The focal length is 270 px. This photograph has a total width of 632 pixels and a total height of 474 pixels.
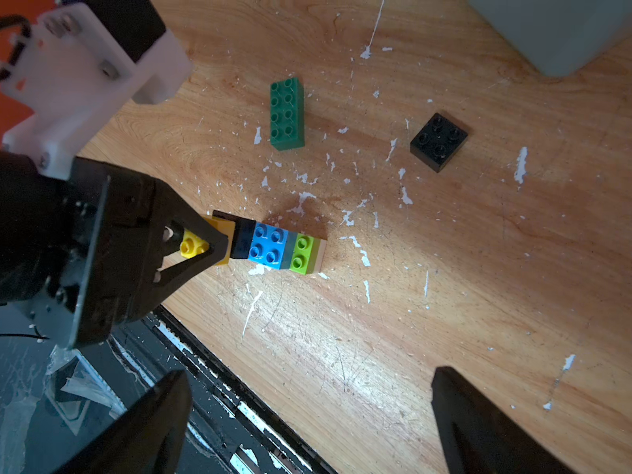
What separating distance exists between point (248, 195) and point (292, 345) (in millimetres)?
159

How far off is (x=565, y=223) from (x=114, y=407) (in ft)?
1.705

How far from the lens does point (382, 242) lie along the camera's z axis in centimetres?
24.9

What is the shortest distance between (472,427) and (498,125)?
22.9cm

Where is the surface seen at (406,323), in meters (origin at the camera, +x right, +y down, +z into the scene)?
(0.079, 0.070, 0.236)

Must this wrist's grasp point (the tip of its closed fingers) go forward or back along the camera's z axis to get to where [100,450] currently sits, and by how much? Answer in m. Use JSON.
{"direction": "back", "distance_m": 0.035}

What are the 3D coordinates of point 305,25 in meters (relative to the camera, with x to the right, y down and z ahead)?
(-0.012, -0.224, 0.296)

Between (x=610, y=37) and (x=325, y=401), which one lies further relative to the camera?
(x=325, y=401)

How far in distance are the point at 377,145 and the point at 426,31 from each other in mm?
109

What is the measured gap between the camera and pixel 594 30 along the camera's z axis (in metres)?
0.155

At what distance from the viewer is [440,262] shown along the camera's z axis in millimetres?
231

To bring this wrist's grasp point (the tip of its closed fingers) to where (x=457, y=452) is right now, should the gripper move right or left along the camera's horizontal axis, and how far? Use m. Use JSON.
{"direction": "right", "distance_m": 0.046}

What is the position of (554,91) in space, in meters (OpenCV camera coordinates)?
(0.190, -0.108, 0.213)

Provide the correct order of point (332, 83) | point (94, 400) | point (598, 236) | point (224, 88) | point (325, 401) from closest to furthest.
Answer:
point (598, 236) → point (325, 401) → point (332, 83) → point (224, 88) → point (94, 400)

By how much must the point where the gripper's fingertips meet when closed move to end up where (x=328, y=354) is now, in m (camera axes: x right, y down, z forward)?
(0.013, 0.056, 0.161)

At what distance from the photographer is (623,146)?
196 mm

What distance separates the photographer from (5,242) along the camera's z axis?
0.092 m

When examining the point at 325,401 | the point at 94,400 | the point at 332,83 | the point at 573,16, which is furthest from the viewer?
the point at 94,400

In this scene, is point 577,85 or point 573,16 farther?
point 577,85

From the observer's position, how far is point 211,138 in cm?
33.0

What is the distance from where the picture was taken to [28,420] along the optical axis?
405mm

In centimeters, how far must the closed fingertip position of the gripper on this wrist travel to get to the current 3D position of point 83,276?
9.8

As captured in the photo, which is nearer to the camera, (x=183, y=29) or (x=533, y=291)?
(x=533, y=291)

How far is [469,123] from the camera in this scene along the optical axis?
232mm

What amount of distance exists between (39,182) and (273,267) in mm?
147

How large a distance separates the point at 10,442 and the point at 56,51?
61.8 centimetres

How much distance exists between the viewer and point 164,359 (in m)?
0.327
